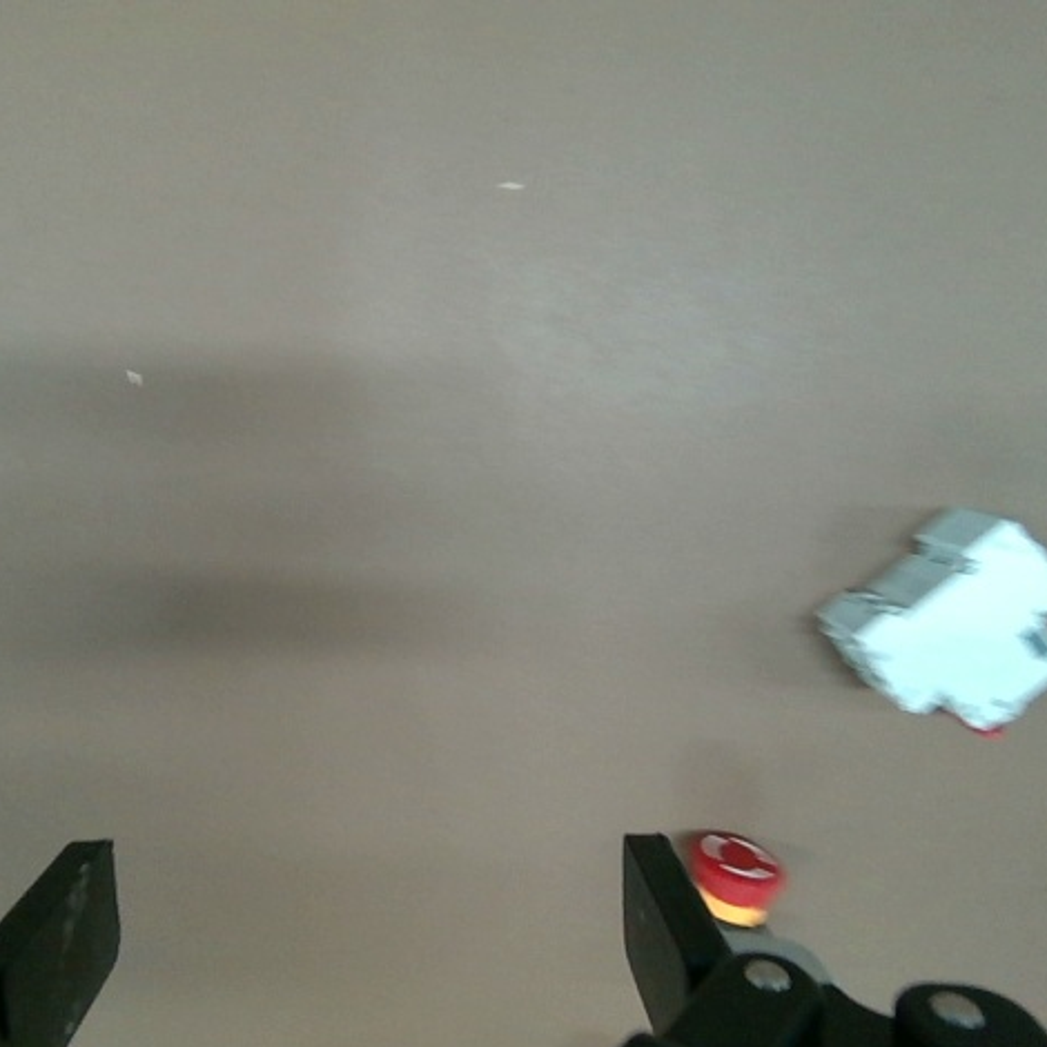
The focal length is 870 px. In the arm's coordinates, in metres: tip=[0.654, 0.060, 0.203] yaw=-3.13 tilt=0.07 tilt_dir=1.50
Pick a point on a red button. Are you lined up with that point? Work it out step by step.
Red button: pixel (734, 876)
Going straight down, the gripper lands at: (398, 594)
Error right in the picture ≈ 0.139 m
Error up in the picture ≈ -0.117 m
Picture right, in the arm's axes = (cos(yaw), sin(yaw)) = (cos(-3.13), sin(-3.13)) = (-1.000, -0.012)
Picture up, in the arm's axes = (-sin(yaw), cos(yaw)) = (0.012, -1.000)
Move = error right × picture right + error up × picture up = 0.139 × (-1.000, -0.012) + (-0.117) × (0.012, -1.000) = (-0.140, 0.115) m
New position = tip + move = (0.654, 0.060) + (-0.140, 0.115) = (0.514, 0.175) m
Length of the move = √((-0.140)² + 0.115²) = 0.181 m
Lined up (within 0.02 m)? 0.181 ≥ 0.02, so no
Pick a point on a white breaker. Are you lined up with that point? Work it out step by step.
White breaker: pixel (950, 618)
Going straight down, the gripper lands at: (398, 594)
Error right in the picture ≈ 0.214 m
Error up in the picture ≈ -0.004 m
Picture right, in the arm's axes = (cos(yaw), sin(yaw)) = (cos(-3.13), sin(-3.13)) = (-1.000, -0.012)
Picture up, in the arm's axes = (-sin(yaw), cos(yaw)) = (0.012, -1.000)
Move = error right × picture right + error up × picture up = 0.214 × (-1.000, -0.012) + (-0.004) × (0.012, -1.000) = (-0.214, 0.001) m
New position = tip + move = (0.654, 0.060) + (-0.214, 0.001) = (0.440, 0.061) m
Length of the move = √((-0.214)² + 0.001²) = 0.214 m
Lined up (within 0.02 m)? 0.214 ≥ 0.02, so no
